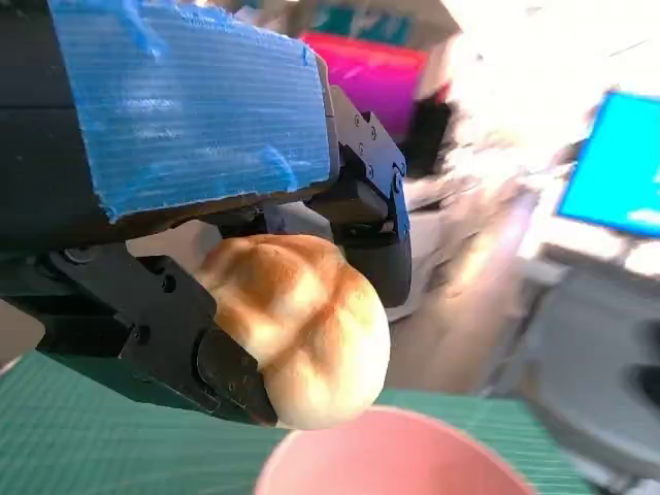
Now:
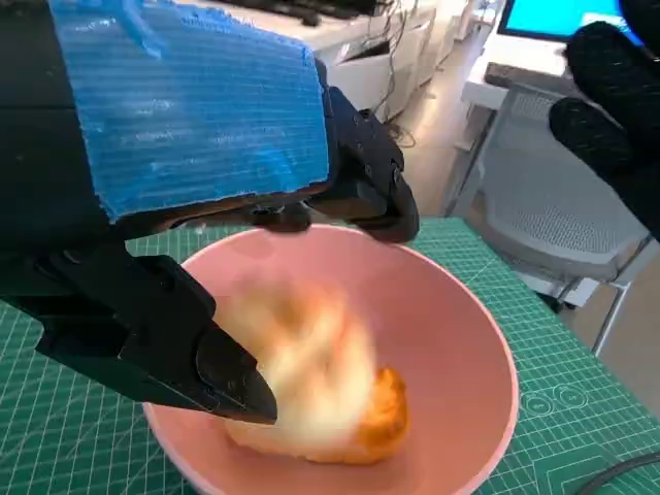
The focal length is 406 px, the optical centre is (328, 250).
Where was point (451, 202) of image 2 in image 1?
[497, 365]
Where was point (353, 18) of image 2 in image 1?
[417, 179]
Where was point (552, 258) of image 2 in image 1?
[608, 447]
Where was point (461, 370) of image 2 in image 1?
out of view
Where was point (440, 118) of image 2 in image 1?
[485, 270]
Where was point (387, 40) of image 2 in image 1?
[438, 201]
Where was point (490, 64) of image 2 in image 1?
[543, 242]
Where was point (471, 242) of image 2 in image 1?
[529, 430]
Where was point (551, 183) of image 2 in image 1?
[605, 364]
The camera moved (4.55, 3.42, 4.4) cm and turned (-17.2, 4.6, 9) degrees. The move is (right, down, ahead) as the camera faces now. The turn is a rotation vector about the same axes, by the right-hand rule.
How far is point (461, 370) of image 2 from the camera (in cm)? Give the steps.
In image 1: out of view, so can't triangulate
Depth ~ 25.3 cm
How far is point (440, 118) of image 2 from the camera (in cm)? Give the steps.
In image 1: (485, 270)
Lens distortion: small
With the camera's turn undone = (485, 270) rotated by (17.2, -4.6, -9) degrees = (445, 124)
Parallax in y = 124 - 118 = 6 px, too small to triangulate
Depth ~ 258.0 cm
